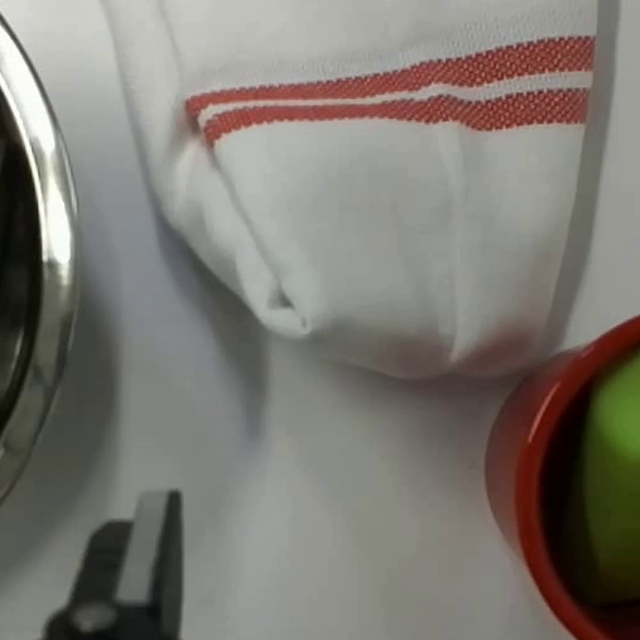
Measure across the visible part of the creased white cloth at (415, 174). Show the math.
True size ≈ 12.8 cm
Opposite edges: (148, 174), (586, 174)
Apparent size = 586 - 148 = 438 px
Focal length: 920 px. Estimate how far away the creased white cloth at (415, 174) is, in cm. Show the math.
Depth = focal length * true size / apparent size = 920 * 12.8 / 438 = 26.9 cm
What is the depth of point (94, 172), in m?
0.304
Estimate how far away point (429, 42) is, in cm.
27.1
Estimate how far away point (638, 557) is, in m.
0.249
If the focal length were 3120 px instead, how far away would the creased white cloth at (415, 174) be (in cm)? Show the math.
Depth = focal length * true size / apparent size = 3120 * 12.8 / 438 = 91.2 cm
